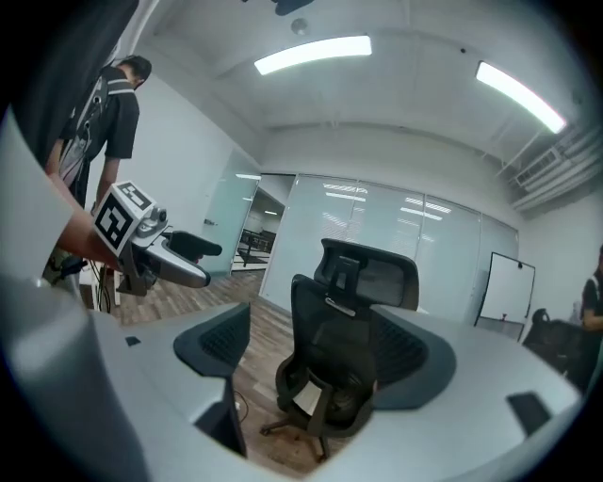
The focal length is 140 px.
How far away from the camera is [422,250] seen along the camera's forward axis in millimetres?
1599

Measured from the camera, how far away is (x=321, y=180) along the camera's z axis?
2263mm

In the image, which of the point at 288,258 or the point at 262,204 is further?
the point at 262,204

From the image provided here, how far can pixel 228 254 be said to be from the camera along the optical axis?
2560 mm

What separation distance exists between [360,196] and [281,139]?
215.1 cm

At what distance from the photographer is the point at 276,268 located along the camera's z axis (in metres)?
2.29

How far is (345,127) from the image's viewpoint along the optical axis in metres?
2.21

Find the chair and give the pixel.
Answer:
[344, 349]

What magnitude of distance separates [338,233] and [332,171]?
106.0cm

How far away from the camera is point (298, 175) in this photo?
8.000 feet

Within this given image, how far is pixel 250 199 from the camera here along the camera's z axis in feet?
9.00

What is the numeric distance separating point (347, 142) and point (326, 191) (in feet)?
3.38

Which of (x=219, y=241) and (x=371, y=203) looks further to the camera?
(x=219, y=241)

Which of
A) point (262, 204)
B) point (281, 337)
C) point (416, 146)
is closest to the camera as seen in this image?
point (281, 337)

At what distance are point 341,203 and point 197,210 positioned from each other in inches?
88.46

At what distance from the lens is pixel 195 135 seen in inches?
60.91

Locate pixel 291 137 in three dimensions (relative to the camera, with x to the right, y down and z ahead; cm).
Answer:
(-23.9, -213.2, 263.4)

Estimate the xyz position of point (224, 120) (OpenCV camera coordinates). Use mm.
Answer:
(-1365, -2075, 1864)
